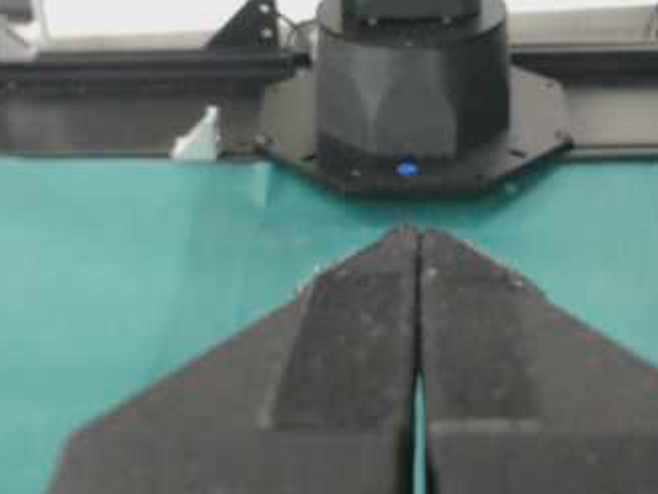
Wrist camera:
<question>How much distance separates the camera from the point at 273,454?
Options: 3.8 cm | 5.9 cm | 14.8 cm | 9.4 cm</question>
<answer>9.4 cm</answer>
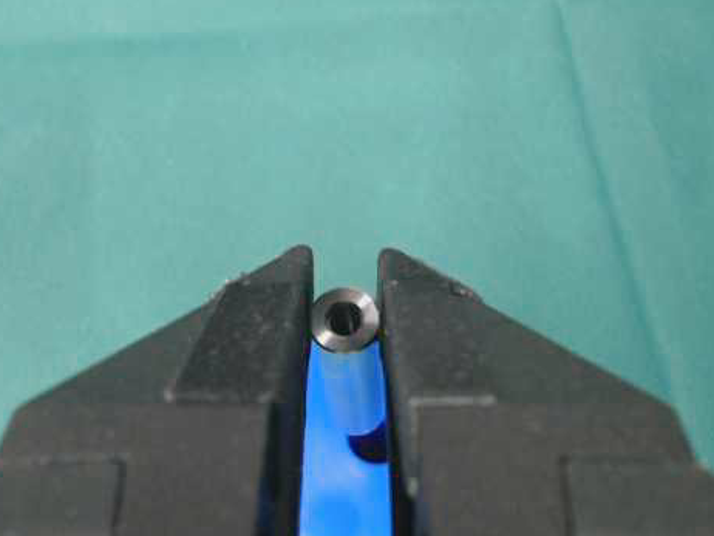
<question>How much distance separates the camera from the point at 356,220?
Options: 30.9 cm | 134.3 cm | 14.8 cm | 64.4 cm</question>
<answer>30.9 cm</answer>
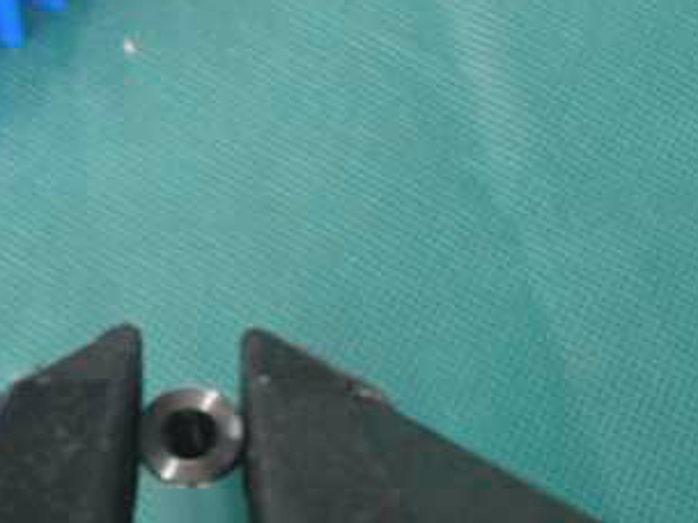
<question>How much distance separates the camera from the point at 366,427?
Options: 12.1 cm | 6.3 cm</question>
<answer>12.1 cm</answer>
